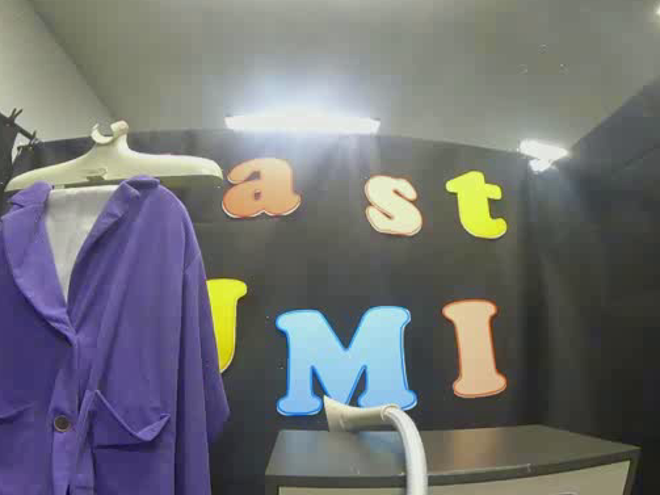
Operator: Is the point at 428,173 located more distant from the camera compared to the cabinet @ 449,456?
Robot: yes
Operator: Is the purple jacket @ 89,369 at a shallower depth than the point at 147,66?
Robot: yes
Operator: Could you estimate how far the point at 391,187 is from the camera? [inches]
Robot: Roughly 51.2 inches from the viewpoint.
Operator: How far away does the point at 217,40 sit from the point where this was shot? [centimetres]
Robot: Depth: 253.6 centimetres.
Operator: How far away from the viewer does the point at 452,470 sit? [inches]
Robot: Somewhere near 16.4 inches.
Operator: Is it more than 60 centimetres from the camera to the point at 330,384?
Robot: yes
